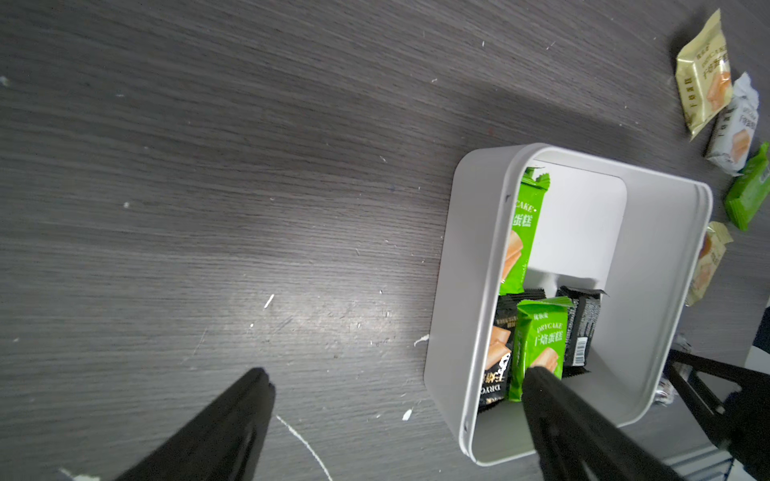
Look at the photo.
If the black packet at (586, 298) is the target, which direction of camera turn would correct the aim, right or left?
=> right
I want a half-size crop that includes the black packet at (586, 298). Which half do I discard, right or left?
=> left
